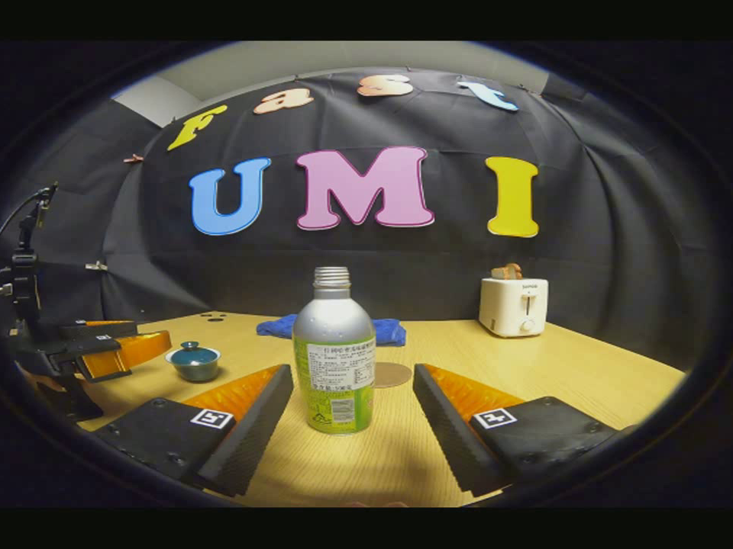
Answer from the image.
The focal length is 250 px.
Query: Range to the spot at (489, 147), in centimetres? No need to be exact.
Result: about 62 centimeters
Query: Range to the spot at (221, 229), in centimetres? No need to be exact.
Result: about 72 centimeters
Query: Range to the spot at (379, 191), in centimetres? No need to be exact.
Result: about 67 centimeters
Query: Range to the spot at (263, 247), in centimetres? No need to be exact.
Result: about 73 centimeters
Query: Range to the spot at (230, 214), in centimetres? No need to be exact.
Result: about 72 centimeters
